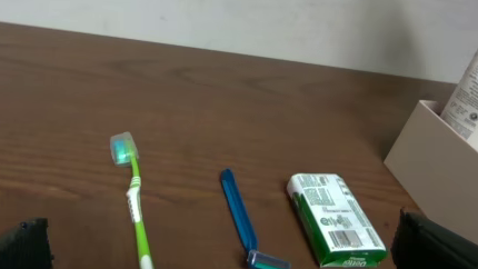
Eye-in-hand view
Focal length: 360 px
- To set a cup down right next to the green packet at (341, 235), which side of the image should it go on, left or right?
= right
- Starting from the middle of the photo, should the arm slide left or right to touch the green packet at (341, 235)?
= right
